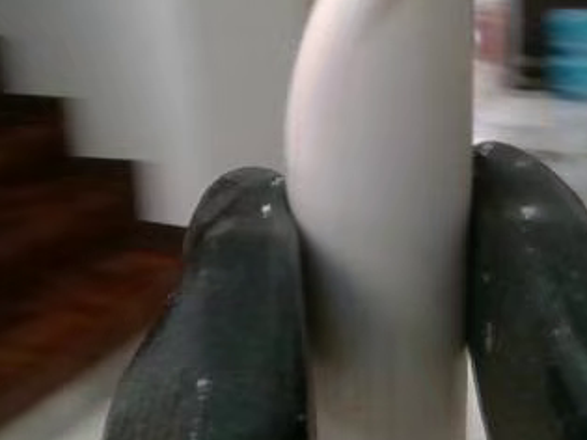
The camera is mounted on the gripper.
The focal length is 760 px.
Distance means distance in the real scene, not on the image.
The spot at pixel (x=433, y=297) and the spot at pixel (x=366, y=411) sit about 0.7 inches from each other.
The z-distance from the camera to the spot at pixel (x=399, y=194) is 3.0 inches.
The range from the camera to the spot at pixel (x=433, y=297) is 3.2 inches.
The distance between the lens and the spot at pixel (x=325, y=273) is 3.3 inches.
